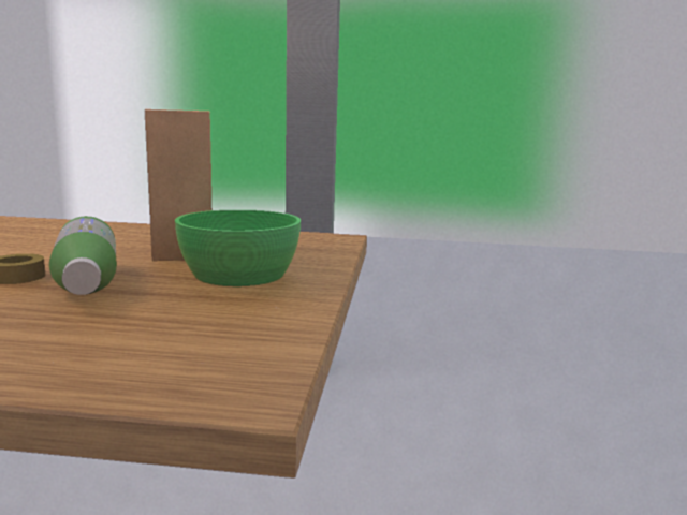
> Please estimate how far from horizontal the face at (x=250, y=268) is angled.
68 deg
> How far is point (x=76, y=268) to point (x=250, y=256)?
155 mm
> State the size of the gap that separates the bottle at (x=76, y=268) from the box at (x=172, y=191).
39 mm
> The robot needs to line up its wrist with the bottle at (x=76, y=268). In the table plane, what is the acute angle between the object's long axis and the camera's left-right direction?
68 deg
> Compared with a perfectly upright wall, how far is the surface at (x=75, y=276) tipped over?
0 deg
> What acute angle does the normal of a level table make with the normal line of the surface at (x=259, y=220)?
85 deg
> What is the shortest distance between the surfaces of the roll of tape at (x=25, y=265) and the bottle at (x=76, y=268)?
13 mm
